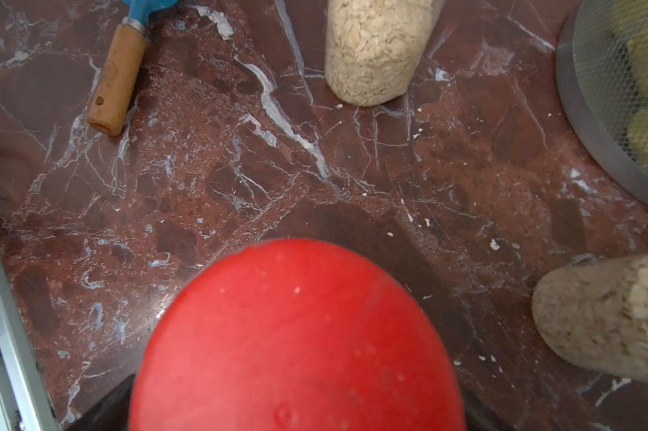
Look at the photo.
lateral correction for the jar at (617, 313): Right.
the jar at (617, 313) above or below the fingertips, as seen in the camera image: Above.
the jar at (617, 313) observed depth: 5 in.
